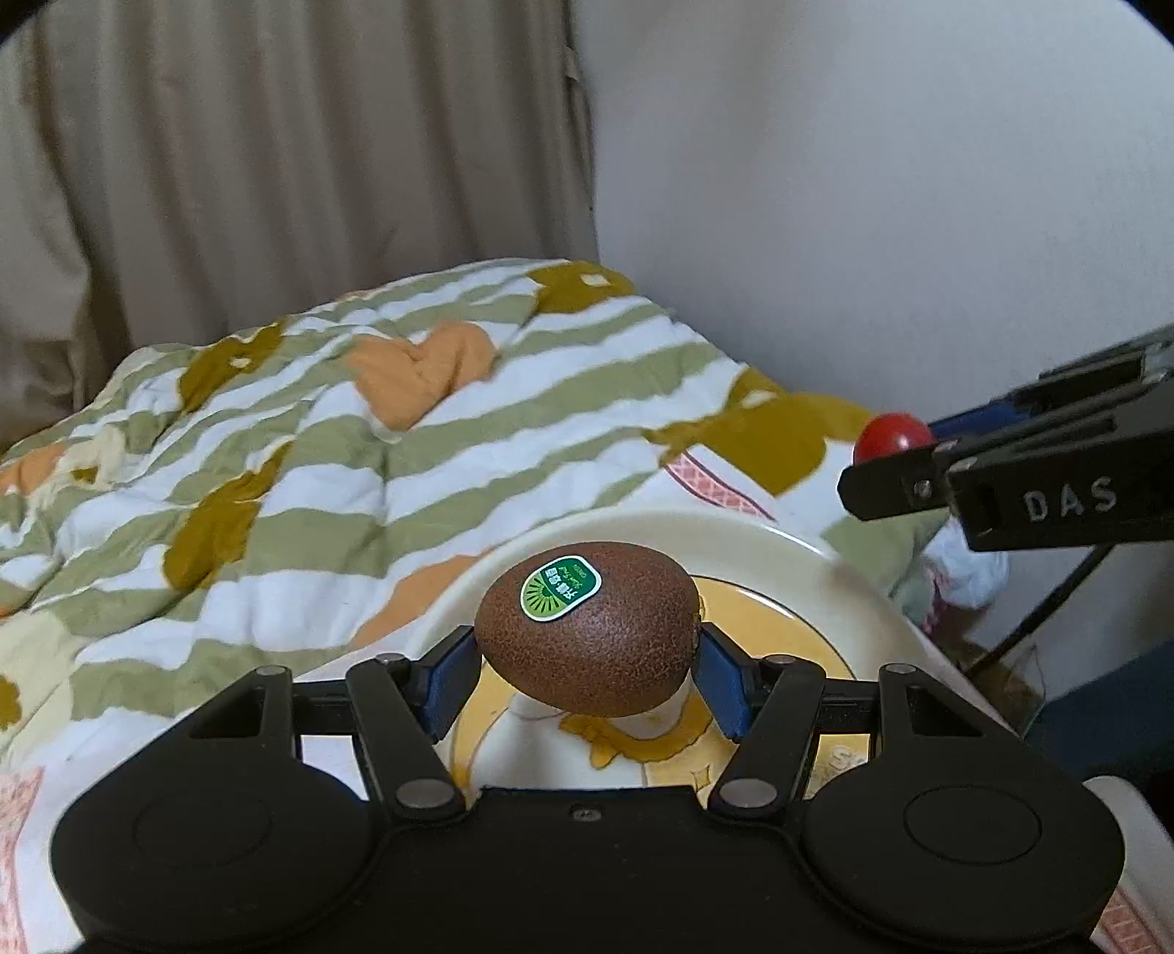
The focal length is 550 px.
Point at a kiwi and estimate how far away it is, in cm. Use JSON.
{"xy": [613, 650], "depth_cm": 12.4}
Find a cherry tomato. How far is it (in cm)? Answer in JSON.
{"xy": [886, 435], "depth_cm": 15.6}
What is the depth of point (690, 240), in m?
0.904
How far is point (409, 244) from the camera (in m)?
1.110
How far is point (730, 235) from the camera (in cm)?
81.5
